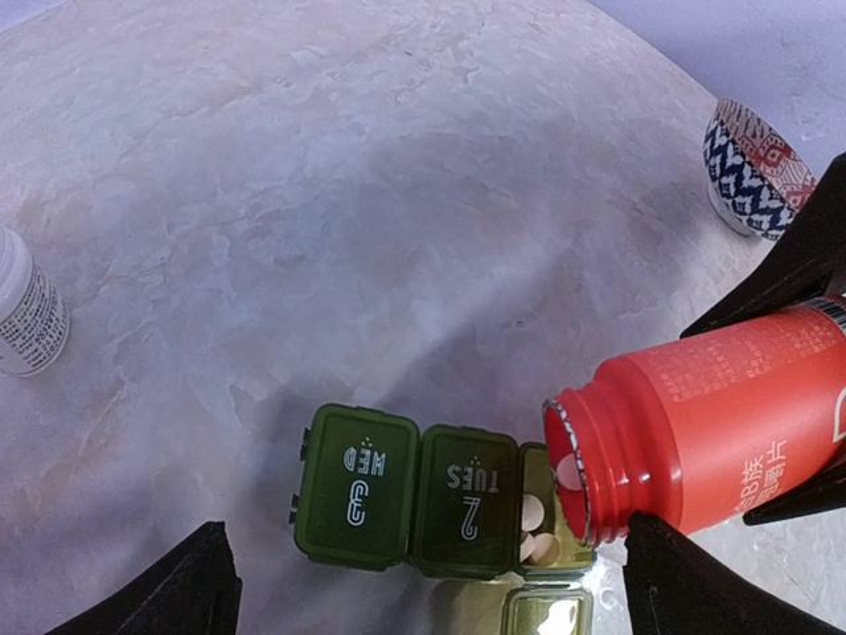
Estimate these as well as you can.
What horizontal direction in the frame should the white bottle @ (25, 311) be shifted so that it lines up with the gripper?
Right.
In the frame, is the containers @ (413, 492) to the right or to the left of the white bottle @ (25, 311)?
Right.
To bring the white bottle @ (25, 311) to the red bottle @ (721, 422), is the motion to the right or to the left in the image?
Right.
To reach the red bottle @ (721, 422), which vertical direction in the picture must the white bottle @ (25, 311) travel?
Down.
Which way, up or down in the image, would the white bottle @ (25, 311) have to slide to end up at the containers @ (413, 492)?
Down.
